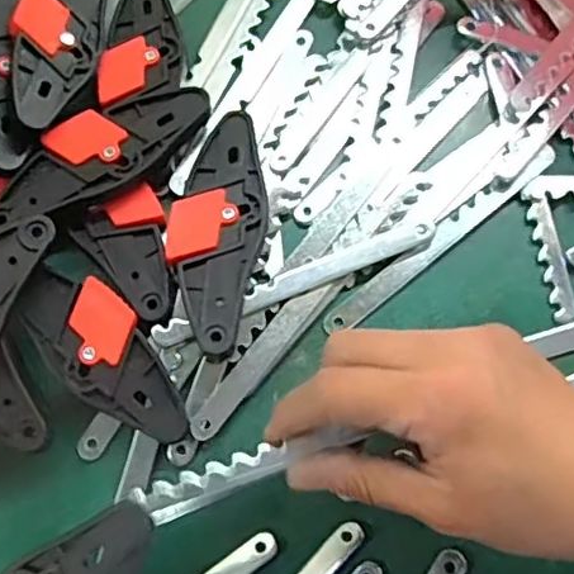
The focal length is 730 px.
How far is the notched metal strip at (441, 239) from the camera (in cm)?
37.2
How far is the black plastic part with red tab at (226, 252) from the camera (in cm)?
36.5
